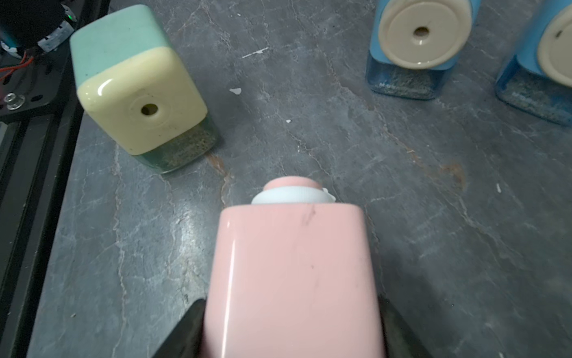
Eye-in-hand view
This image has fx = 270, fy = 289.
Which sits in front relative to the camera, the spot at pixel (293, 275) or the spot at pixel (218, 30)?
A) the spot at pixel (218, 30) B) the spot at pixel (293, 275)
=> B
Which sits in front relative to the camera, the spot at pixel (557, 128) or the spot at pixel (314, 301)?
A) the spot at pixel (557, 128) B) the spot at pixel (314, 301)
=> B
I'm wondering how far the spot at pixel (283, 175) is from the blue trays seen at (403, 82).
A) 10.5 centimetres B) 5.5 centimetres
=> A
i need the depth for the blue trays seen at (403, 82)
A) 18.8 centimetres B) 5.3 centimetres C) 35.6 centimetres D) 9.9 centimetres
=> A
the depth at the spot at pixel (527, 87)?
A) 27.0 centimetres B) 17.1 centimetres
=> B
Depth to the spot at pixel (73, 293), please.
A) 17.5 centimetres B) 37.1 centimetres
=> A
